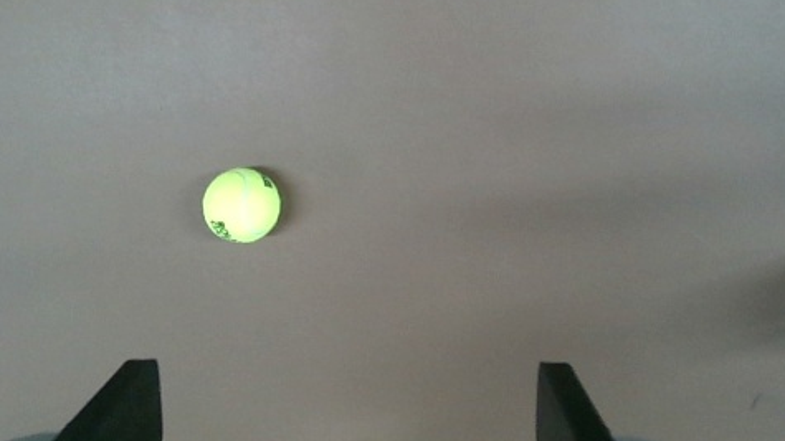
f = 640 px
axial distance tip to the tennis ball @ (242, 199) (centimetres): 40
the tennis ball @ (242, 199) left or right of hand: left
